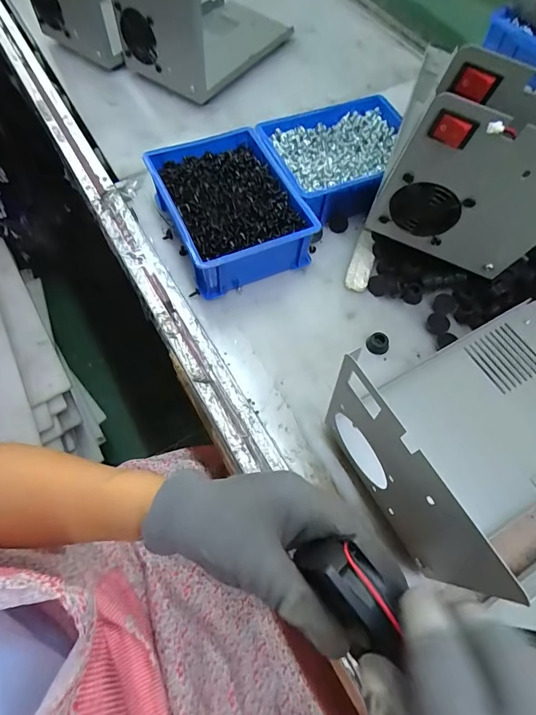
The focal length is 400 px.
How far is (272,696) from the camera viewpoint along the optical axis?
424 mm

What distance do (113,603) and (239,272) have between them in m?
0.35

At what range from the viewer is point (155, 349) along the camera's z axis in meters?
1.43

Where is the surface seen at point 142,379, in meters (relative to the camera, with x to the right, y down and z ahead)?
(-0.464, 0.080, 1.468)

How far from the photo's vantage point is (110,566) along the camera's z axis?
1.315 ft

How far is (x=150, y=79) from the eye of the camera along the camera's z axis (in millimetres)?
622

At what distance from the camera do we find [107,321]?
134.1 centimetres

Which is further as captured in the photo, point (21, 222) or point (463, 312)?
point (21, 222)

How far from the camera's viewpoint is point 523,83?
302mm

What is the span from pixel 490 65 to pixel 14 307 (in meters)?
0.97

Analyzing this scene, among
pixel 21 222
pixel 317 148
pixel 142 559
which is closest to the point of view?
pixel 142 559

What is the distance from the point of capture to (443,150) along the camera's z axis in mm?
335

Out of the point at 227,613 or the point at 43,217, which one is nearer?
the point at 227,613

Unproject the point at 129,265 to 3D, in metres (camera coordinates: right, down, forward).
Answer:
(-0.167, -0.111, 0.481)

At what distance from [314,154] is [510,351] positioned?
0.34 meters

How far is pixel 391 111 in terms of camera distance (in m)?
0.56

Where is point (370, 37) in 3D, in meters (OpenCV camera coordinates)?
(0.189, -0.592, 0.738)

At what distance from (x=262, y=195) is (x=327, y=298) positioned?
5.61 inches

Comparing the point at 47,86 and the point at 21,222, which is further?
the point at 21,222

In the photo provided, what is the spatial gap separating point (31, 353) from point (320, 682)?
81.5cm

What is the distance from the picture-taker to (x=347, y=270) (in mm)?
482

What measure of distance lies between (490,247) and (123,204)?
44.1 centimetres

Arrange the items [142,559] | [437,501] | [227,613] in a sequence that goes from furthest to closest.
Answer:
[227,613] > [142,559] > [437,501]
